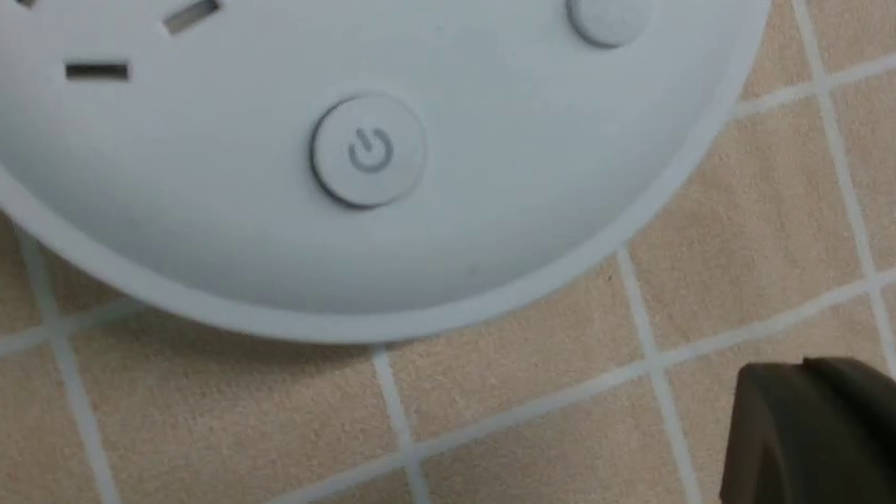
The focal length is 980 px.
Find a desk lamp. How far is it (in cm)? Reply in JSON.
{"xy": [482, 112], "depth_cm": 13.5}
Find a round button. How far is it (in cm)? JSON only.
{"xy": [369, 152], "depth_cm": 13.0}
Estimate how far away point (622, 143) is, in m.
0.143
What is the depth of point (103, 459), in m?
0.155
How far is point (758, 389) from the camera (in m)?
0.107
